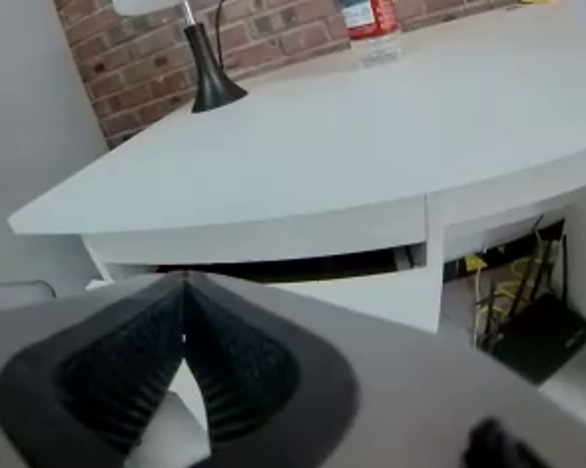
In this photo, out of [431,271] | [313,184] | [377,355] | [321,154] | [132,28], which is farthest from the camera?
[132,28]

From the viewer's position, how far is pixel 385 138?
192 millimetres

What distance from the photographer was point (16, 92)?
14.87 inches

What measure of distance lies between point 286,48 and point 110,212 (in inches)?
25.37

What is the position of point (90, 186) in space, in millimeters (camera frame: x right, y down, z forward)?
(-189, -35, 244)

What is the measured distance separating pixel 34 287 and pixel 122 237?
0.521ft

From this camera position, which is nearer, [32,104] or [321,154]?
[321,154]

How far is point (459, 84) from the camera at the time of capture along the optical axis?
9.33 inches

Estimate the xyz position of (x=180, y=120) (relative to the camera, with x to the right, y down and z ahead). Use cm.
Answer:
(-16.9, -17.1, 42.0)

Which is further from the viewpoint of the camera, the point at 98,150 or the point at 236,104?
the point at 98,150

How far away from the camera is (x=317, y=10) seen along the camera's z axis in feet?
1.973

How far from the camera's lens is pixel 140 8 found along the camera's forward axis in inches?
14.10

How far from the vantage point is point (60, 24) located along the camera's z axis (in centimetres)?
48.2

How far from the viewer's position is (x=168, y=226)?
0.169 metres

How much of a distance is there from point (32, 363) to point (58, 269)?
621 millimetres

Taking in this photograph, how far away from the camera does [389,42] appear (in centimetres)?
33.9

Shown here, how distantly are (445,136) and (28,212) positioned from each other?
333mm

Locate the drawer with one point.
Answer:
(359,293)
